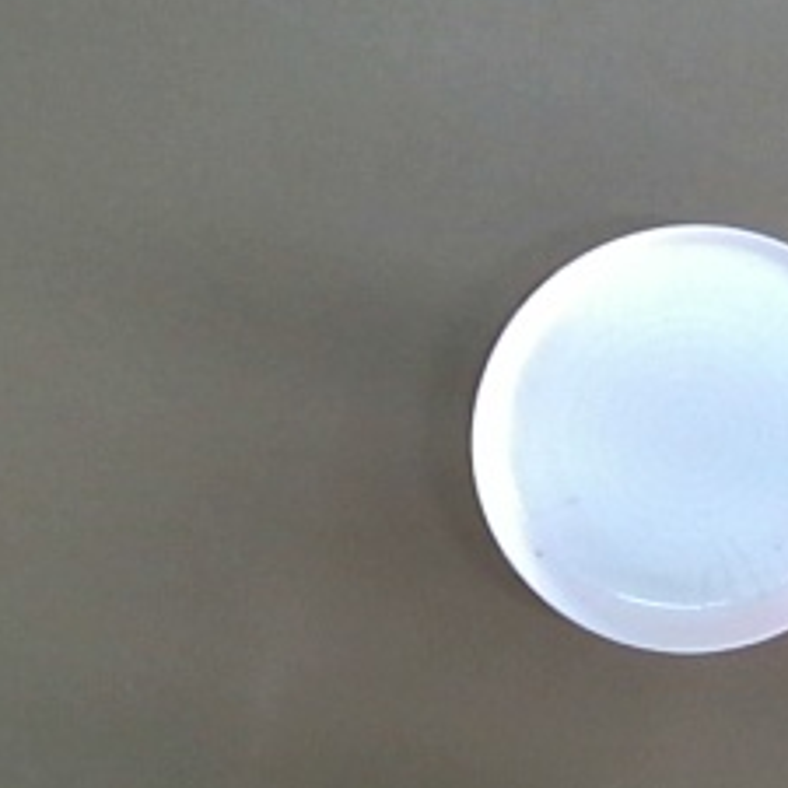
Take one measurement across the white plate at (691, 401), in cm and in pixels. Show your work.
Actual size ≈ 18.6 cm
Opposite edges: (691, 225), (691, 653)
Apparent size = 653 - 225 = 428 px
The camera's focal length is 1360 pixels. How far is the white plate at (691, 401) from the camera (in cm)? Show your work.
Depth = focal length * actual size / apparent size = 1360 * 18.6 / 428 = 59.1 cm
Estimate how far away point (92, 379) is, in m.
0.582
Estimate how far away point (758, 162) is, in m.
0.569
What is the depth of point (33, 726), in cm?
61.2
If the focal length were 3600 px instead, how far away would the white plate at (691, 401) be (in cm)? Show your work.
Depth = focal length * actual size / apparent size = 3600 * 18.6 / 428 = 156.4 cm
